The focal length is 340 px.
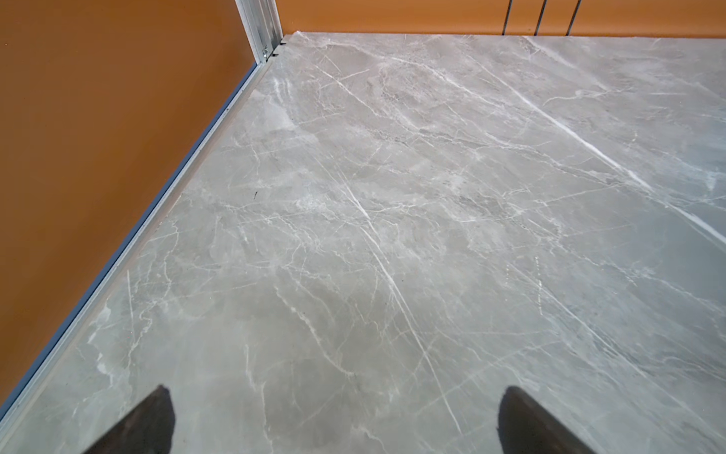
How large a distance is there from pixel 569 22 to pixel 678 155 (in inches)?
8.75

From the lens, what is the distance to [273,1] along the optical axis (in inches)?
18.71

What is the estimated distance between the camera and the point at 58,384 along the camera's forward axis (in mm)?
226

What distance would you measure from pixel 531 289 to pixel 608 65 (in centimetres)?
27.1

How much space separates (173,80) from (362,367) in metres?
0.33

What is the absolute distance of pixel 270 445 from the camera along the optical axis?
0.20m

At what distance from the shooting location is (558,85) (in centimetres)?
35.4

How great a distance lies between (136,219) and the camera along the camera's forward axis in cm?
31.4

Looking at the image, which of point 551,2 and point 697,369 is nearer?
point 697,369

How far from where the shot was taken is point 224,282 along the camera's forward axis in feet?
0.85

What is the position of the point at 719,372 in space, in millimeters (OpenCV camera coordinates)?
(194, 74, 204)

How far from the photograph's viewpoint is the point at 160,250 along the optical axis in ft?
0.93

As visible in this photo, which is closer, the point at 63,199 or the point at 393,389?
the point at 393,389

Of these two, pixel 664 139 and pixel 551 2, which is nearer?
pixel 664 139

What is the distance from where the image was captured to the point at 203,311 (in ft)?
0.81

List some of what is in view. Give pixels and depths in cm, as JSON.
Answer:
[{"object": "orange wall", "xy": [25, 128], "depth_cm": 22.5}]

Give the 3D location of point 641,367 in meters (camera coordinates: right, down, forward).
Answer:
(0.158, 0.074, 0.208)

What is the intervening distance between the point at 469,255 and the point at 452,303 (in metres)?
0.04
